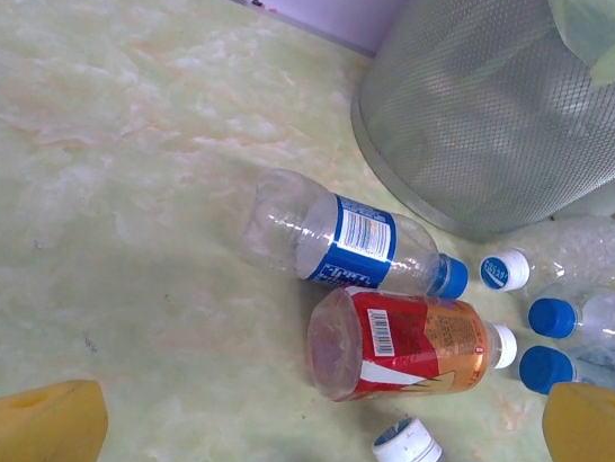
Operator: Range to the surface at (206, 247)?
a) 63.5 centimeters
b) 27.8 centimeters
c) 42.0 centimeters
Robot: b
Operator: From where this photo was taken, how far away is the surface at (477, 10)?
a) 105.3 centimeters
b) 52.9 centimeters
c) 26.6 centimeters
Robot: c
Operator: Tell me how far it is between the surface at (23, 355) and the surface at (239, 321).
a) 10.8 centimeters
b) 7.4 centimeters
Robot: a
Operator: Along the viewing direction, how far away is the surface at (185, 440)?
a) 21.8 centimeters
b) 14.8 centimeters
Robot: a
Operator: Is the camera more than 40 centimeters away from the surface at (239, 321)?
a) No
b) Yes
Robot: a
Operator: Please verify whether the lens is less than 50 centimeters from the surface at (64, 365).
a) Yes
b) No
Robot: a
